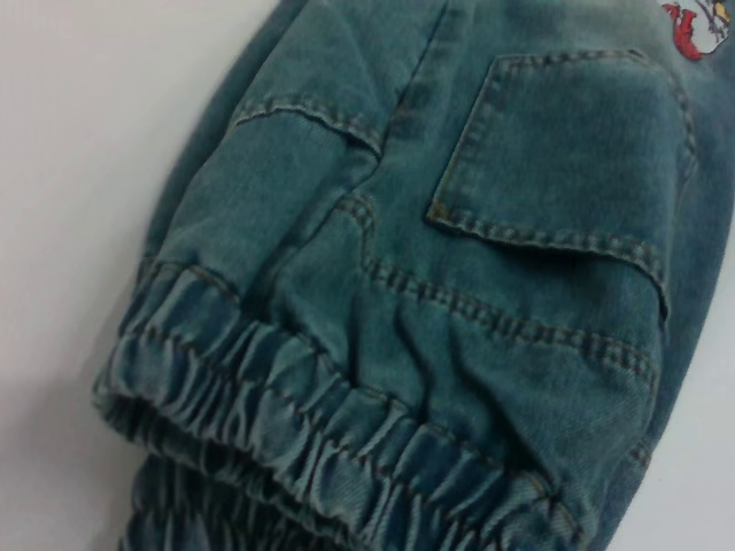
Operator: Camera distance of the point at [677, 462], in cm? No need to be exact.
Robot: Roughly 26 centimetres from the viewpoint.
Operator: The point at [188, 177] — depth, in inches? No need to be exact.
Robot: Maybe 10 inches.
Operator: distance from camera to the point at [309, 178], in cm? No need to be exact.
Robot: I'd estimate 24 centimetres.
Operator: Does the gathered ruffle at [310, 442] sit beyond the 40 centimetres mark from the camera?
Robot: no
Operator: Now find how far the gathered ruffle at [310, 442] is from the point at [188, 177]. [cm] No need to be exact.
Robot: About 11 centimetres.
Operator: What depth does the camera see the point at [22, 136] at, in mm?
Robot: Its depth is about 246 millimetres.
